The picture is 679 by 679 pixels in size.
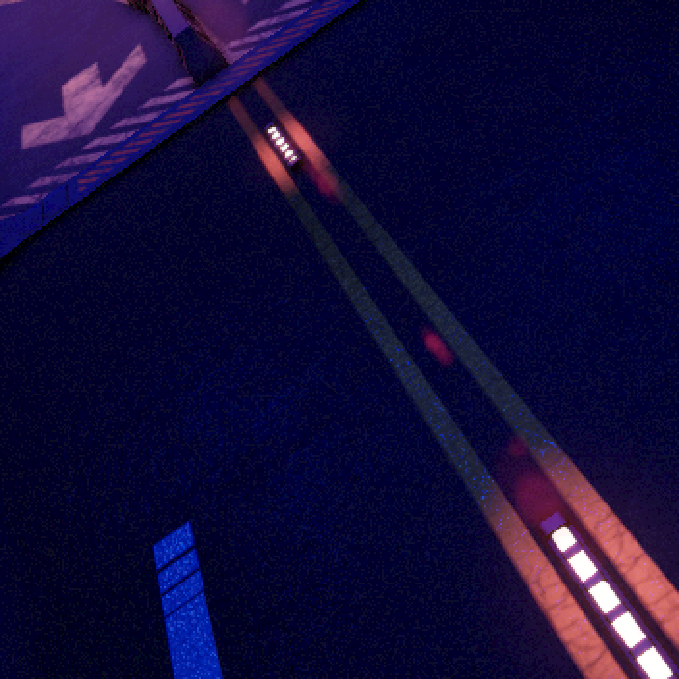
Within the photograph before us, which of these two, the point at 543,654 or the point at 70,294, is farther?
the point at 70,294

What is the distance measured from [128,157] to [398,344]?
6.42 meters

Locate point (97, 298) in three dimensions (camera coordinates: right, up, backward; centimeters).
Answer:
(-294, 56, -781)

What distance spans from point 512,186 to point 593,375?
82.7 inches

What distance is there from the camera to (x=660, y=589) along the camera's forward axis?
3.39 m

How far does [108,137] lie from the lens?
34.5 ft

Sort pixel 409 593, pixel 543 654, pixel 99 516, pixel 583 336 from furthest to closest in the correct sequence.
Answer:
1. pixel 99 516
2. pixel 583 336
3. pixel 409 593
4. pixel 543 654

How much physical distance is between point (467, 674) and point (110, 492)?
356 centimetres

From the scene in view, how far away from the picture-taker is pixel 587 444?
156 inches

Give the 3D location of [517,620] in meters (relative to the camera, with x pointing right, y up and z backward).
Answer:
(1.04, -1.59, -3.67)

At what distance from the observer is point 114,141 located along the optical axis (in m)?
10.3

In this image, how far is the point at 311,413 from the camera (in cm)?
521

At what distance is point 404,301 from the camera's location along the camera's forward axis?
17.6ft

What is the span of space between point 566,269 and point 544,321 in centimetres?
50

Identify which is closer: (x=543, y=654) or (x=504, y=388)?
(x=543, y=654)

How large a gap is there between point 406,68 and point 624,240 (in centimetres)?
407

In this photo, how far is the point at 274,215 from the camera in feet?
22.9

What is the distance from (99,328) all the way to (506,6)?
6.22 meters

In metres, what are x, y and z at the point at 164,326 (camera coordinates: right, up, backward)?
(-1.85, 0.18, -6.83)

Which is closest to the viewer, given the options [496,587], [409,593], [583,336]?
[496,587]

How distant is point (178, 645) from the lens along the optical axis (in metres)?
4.71

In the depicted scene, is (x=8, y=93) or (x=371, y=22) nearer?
(x=371, y=22)

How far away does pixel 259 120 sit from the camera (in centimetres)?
838
